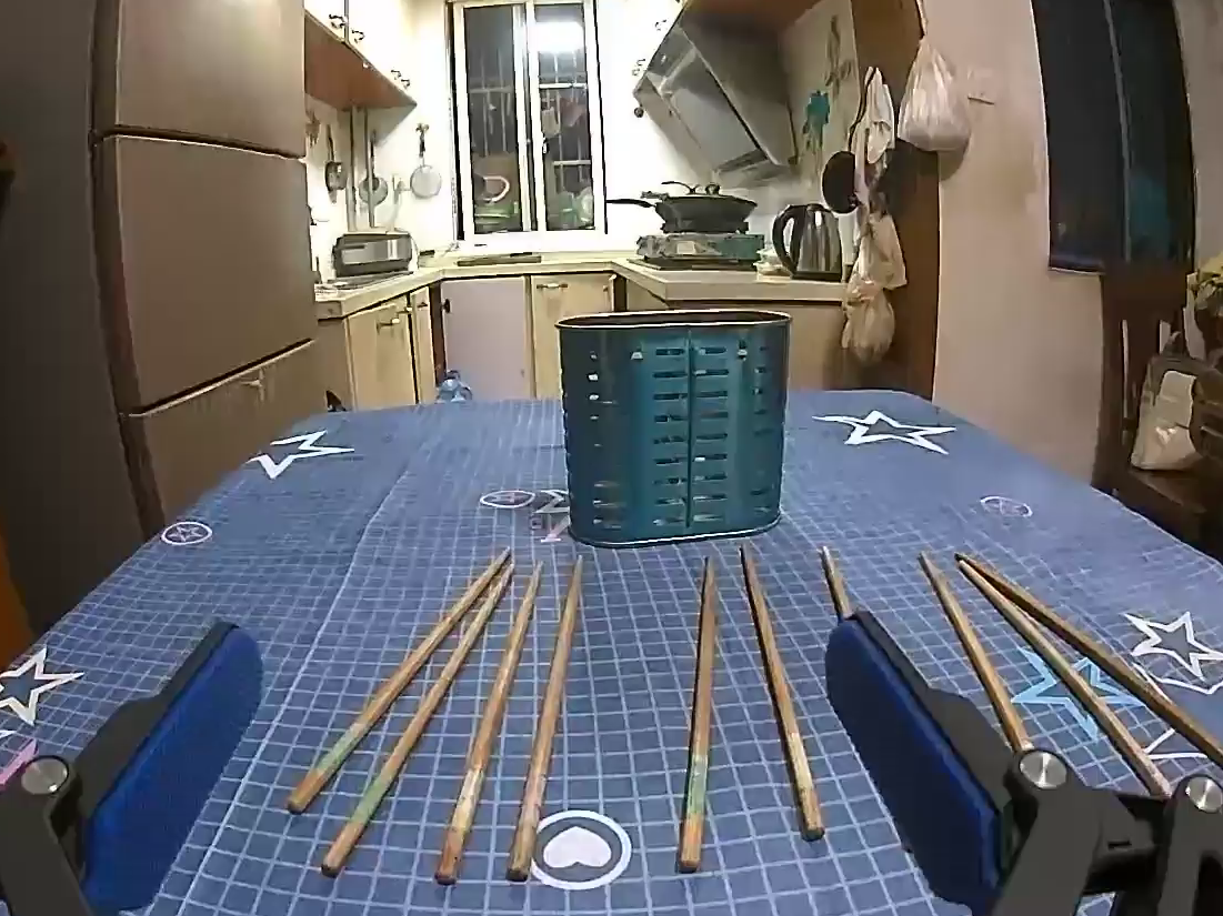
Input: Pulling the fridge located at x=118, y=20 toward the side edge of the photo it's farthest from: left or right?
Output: right
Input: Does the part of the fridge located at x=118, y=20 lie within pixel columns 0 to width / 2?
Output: yes
